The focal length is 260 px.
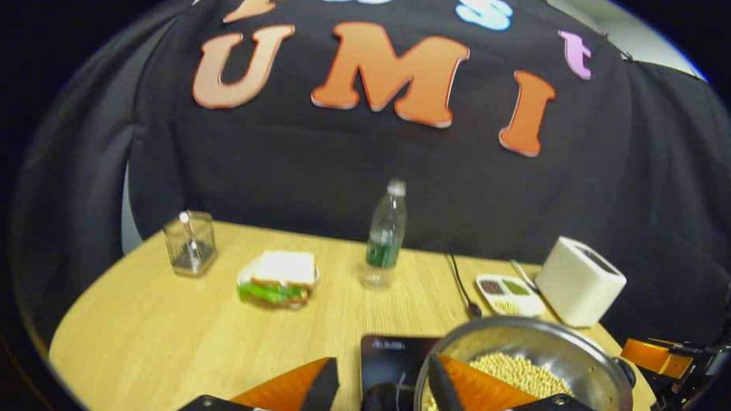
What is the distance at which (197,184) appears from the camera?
27.23 inches

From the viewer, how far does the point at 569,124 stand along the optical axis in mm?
505

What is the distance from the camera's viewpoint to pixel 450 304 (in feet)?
1.40

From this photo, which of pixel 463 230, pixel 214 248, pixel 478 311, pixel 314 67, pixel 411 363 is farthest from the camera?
pixel 463 230

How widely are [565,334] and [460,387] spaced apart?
11.08 inches

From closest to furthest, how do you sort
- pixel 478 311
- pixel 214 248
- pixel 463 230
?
pixel 478 311, pixel 214 248, pixel 463 230

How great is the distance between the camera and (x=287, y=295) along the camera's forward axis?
0.37 meters

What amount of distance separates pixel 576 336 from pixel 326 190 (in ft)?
2.19

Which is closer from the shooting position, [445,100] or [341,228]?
[445,100]

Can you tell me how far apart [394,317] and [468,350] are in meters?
0.17

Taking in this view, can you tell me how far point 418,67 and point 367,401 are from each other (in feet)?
2.40

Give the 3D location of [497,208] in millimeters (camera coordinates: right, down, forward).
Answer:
(369, -1, 635)

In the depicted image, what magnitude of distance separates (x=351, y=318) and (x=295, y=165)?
18.77 inches

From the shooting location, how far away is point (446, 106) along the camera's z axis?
22.68 inches

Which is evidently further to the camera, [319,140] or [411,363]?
[319,140]

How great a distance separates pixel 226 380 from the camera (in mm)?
204

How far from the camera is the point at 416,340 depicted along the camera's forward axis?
0.876ft

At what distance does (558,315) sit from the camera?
363 mm

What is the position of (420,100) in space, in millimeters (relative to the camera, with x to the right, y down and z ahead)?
(130, -307, 578)

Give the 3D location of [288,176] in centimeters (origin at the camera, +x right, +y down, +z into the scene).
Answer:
(-21.5, -9.7, 67.5)

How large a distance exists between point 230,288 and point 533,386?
20.27 inches

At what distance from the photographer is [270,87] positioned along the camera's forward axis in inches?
22.49

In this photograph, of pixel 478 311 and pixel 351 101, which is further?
pixel 351 101
